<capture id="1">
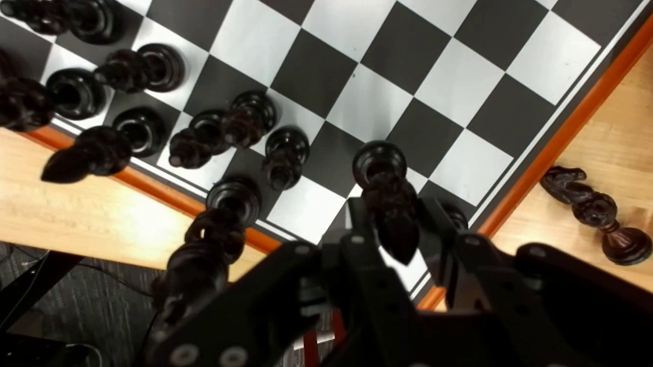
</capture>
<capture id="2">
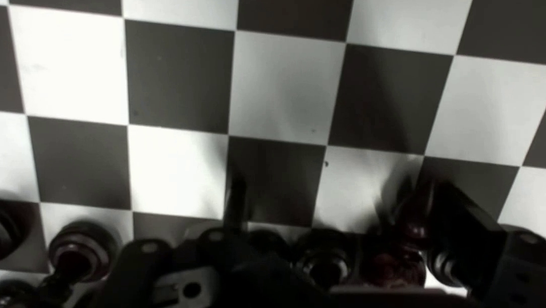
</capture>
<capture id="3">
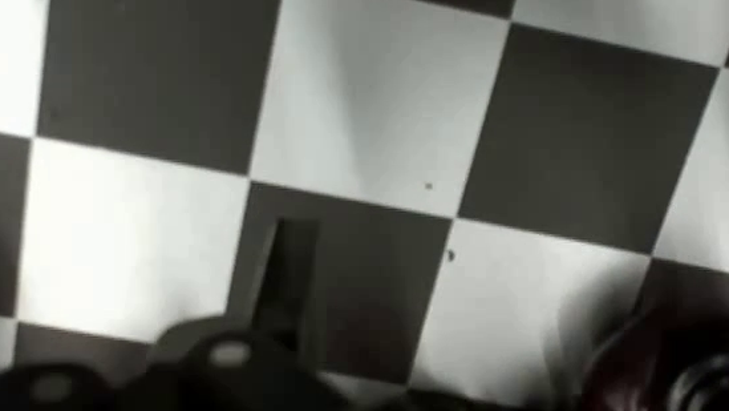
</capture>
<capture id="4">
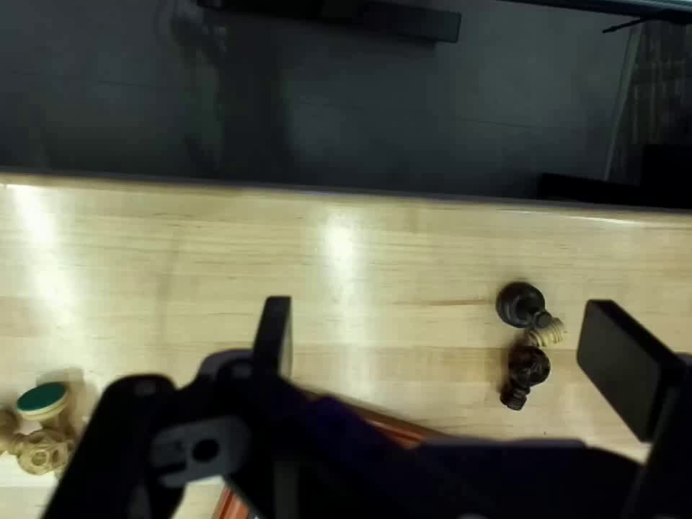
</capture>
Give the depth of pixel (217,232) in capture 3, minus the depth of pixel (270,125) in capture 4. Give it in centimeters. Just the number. -104.6
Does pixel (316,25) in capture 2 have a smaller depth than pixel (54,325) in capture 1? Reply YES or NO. YES.
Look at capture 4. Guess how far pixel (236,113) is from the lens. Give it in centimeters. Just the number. 121.8
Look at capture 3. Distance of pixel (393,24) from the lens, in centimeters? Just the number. 16.9
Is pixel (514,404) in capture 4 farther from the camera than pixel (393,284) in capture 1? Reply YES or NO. YES.
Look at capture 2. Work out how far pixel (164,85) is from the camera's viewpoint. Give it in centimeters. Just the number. 14.0
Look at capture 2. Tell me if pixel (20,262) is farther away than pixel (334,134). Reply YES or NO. YES.
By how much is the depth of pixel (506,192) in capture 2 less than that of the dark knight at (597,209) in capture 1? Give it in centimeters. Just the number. 10.2
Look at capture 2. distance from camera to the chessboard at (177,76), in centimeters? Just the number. 13.8
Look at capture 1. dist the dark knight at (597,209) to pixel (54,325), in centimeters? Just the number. 185.4
